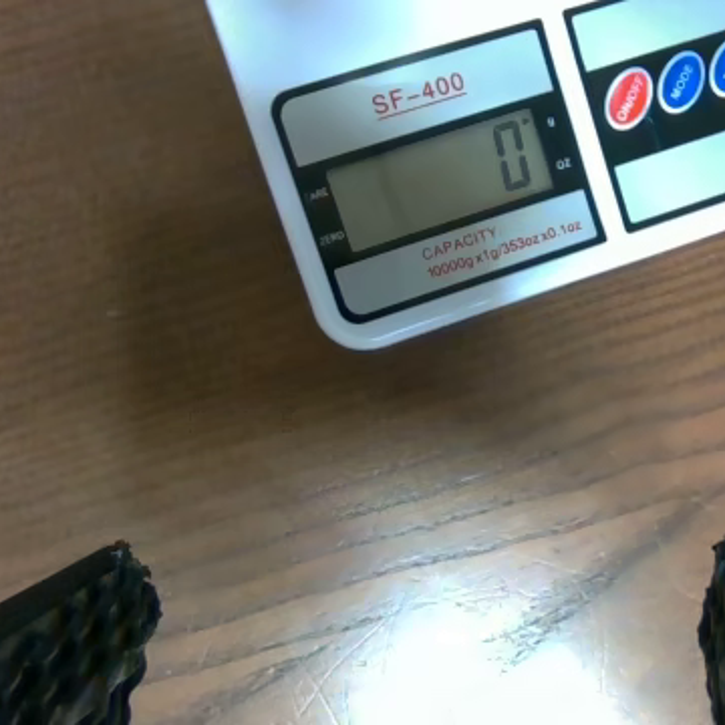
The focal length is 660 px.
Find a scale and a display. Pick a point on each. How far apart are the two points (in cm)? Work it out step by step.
Scale: at (512, 141), depth ~ 15.7 cm
Display: at (472, 170), depth ~ 15.6 cm
Gap across the image ~ 1.2 cm
Depth gap = 15.7 - 15.6 = 0.1 cm
Straight-line distance = sqrt(gap across the image**2 + depth gap**2) = sqrt(1.2**2 + 0.1**2) = 1.2 cm
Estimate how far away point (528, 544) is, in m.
0.172
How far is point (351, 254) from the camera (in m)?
0.154
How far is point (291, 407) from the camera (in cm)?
16.7
